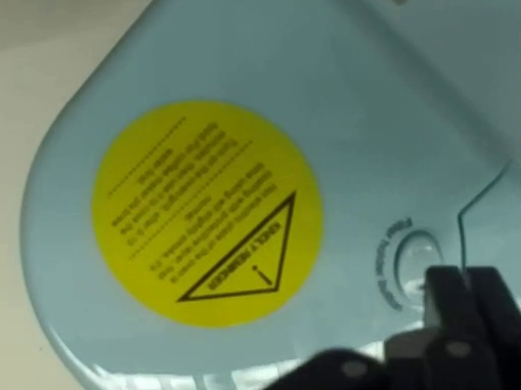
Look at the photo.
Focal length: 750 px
Width of the yellow label at column 207, row 205 please. Tell me briefly.
The yellow label at column 207, row 205: about 0.066 metres.
How far away does the yellow label at column 207, row 205 sit from the point where this was shot? Tell me briefly.
The yellow label at column 207, row 205 sits about 0.212 metres away.
